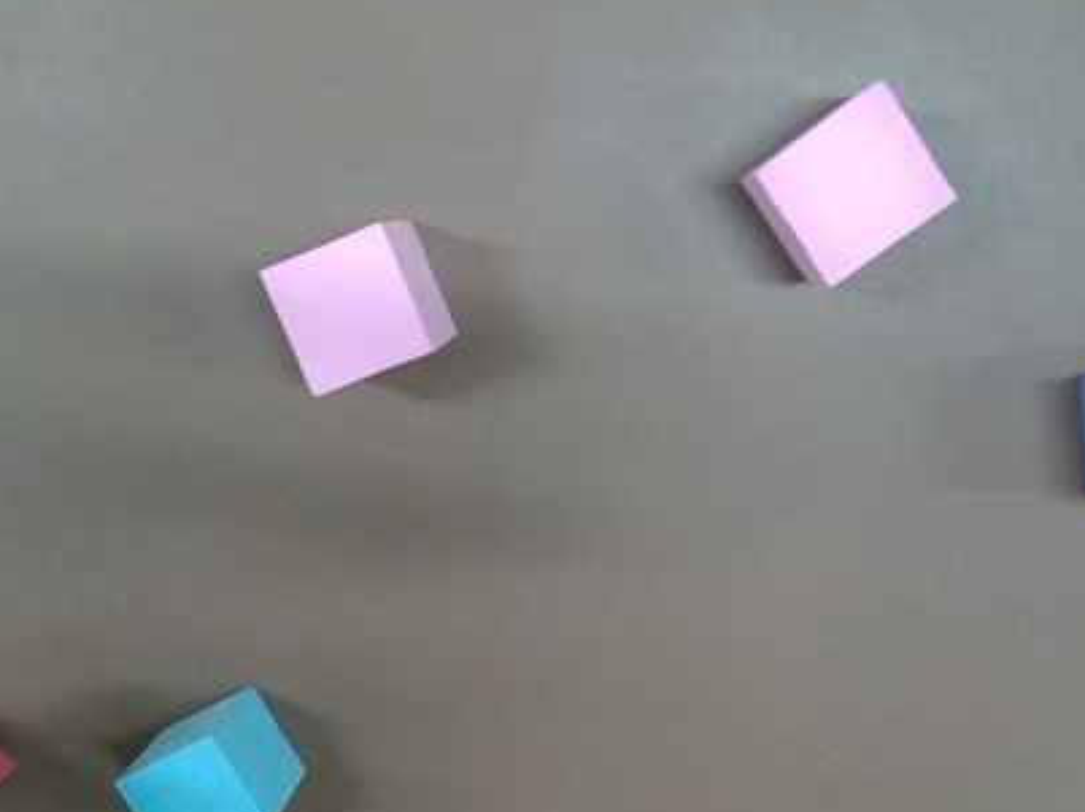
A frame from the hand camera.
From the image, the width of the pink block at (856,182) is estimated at 0.067 meters.
